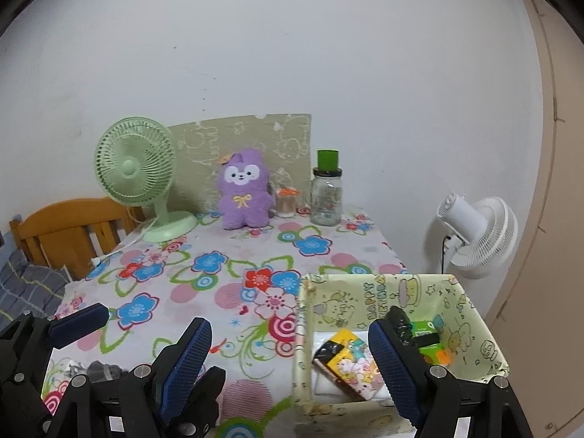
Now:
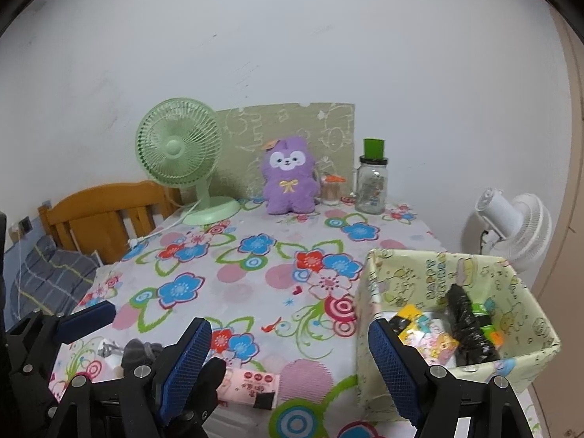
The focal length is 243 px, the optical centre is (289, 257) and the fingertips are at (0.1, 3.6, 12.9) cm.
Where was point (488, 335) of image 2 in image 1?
[434, 355]
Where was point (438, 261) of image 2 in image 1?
[376, 283]
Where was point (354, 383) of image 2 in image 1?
[291, 404]
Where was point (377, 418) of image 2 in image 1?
[313, 437]
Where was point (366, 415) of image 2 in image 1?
[302, 434]
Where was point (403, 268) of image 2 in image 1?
[340, 292]
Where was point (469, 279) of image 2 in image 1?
[413, 298]
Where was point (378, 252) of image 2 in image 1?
[313, 277]
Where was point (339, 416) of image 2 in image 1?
[277, 434]
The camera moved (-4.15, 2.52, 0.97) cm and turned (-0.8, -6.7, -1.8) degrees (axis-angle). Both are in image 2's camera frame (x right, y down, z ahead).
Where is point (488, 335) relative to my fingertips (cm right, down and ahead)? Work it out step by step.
Match in image 1: (434, 355)
Lens distortion: too large to triangulate
Estimated depth ≈ 20.3 cm
Right of the camera ≈ 23.6 cm
Down from the camera ≈ 9.1 cm
Offset = (right, down, depth) - fingertips = (23.6, 9.1, 20.3) - (0.1, 3.6, 12.9) = (23.5, 5.5, 7.4) cm
Between the fingers? no
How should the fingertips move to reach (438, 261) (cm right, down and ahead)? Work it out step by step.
Match in image 1: (376, 283)
Lens distortion: too large to triangulate
Estimated depth ≈ 23.9 cm
Right of the camera ≈ 16.9 cm
Down from the camera ≈ 0.4 cm
Offset = (right, down, depth) - fingertips = (16.9, 0.4, 23.9) - (0.1, 3.6, 12.9) = (16.8, -3.2, 11.0) cm
Between the fingers? no
